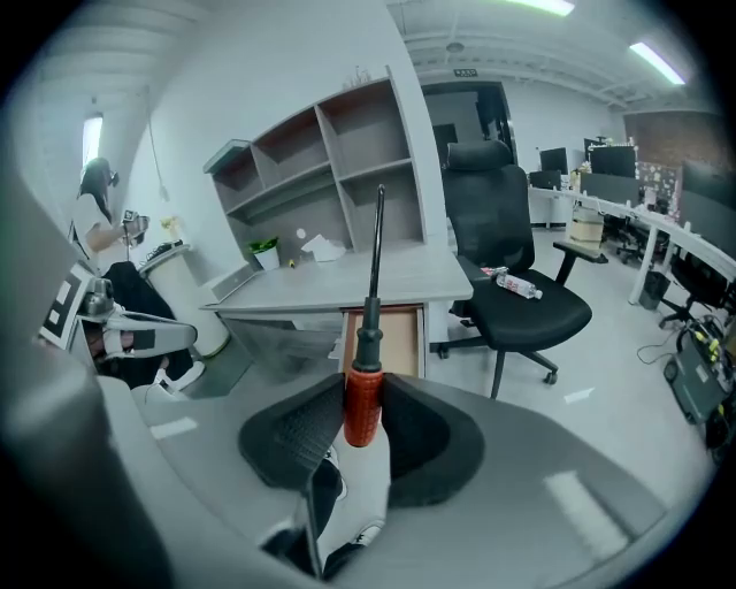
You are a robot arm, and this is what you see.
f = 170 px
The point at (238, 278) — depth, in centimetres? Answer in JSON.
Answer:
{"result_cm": 66.4}
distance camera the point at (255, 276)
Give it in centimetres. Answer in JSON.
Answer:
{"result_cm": 74.6}
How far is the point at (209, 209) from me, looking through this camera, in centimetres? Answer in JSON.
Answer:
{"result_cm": 81.7}
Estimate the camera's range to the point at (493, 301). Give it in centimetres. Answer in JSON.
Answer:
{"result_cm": 61.0}
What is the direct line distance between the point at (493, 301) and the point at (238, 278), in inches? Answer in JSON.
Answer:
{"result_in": 42.7}
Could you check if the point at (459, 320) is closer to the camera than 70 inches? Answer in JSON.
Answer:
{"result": true}
